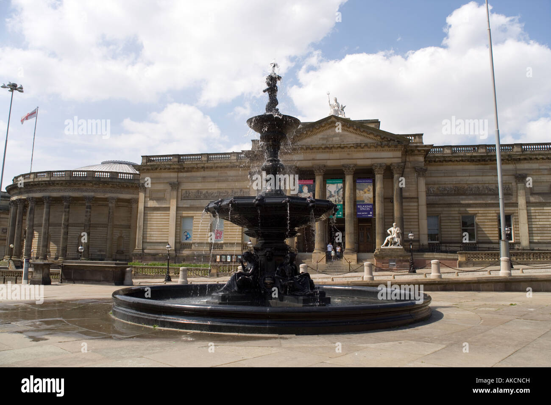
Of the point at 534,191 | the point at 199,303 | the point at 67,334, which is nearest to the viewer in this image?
the point at 67,334

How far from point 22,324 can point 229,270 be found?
23.8 metres

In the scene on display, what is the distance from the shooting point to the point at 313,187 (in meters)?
44.3

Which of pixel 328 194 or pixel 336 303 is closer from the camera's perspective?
pixel 336 303

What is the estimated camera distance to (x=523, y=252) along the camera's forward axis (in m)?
31.4

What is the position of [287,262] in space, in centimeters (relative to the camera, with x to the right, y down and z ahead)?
(33, 163, 1086)

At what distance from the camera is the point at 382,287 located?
61.0 ft

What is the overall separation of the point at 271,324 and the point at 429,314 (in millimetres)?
4644

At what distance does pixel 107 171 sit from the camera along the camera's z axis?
2173 inches

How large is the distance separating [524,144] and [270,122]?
4225 cm

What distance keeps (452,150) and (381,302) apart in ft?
125

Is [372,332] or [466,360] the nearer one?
[466,360]

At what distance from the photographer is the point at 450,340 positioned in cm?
719

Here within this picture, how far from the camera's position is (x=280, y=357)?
579 centimetres

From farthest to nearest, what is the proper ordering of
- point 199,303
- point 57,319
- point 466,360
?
point 199,303, point 57,319, point 466,360

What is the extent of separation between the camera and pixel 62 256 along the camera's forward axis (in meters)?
51.8

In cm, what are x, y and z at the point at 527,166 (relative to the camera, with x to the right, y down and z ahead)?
(2718, -390, 4312)

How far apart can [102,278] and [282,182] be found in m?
16.5

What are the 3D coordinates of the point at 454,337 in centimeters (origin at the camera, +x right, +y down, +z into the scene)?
(337, 254, 755)

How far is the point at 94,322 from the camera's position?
9.00 metres

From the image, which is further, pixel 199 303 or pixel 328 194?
pixel 328 194

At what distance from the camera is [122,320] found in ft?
30.6
